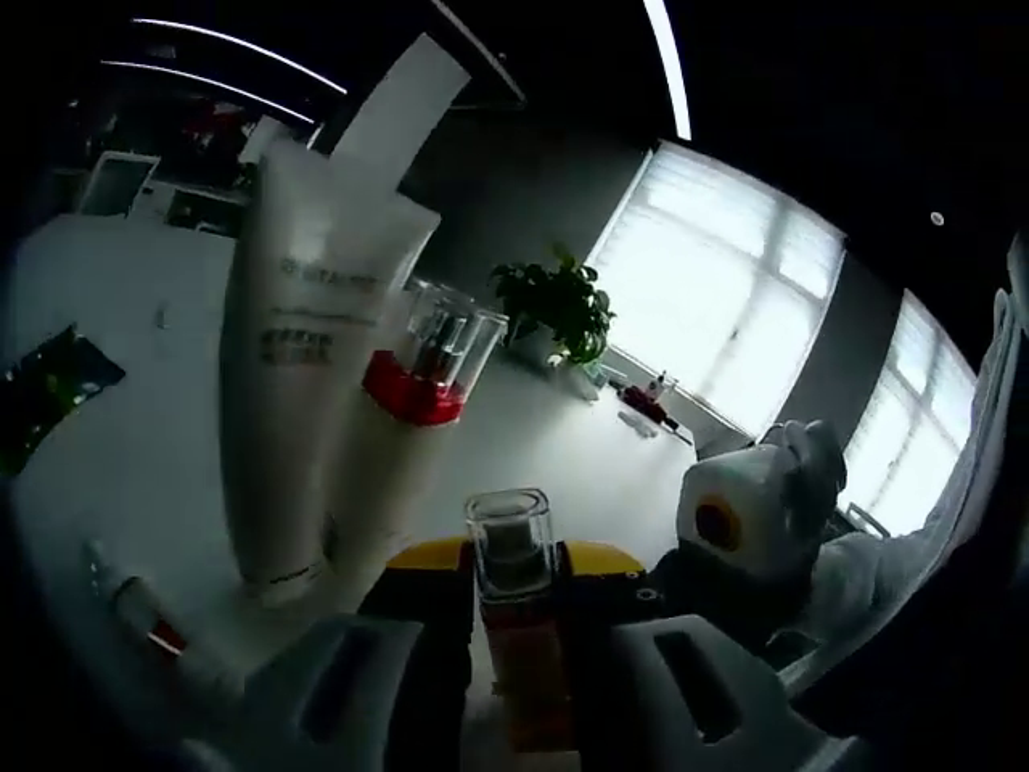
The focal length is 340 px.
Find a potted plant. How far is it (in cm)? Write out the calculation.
Pixel: (555, 306)
Endpoints: (534, 264), (574, 363)
Size in the image = sqrt((574 - 534)^2 + (363 - 264)^2) = 107 px
Physical size ≈ 30.9 cm
Depth = focal length * physical size / size in the image = 340 * 30.9 / 107 = 98.2 cm
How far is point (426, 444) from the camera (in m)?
0.127
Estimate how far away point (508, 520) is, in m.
0.104
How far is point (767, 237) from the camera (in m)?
1.824
